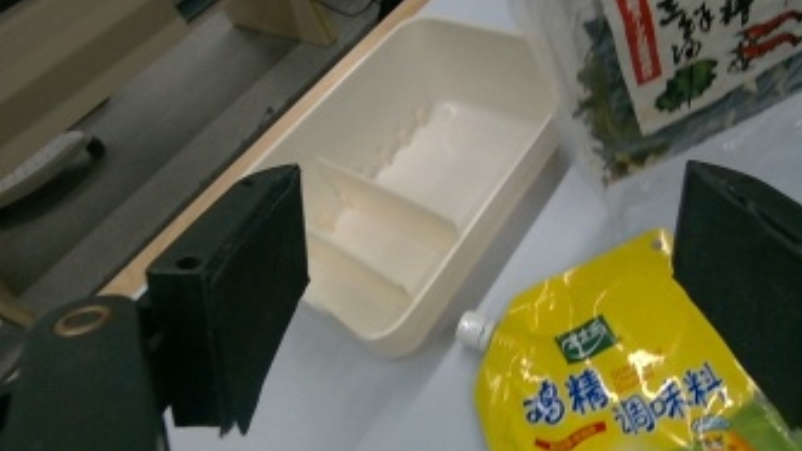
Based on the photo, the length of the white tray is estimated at 23.7 centimetres.
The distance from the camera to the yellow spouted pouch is 28.7 centimetres.
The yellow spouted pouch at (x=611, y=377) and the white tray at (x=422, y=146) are 23.7 centimetres apart.
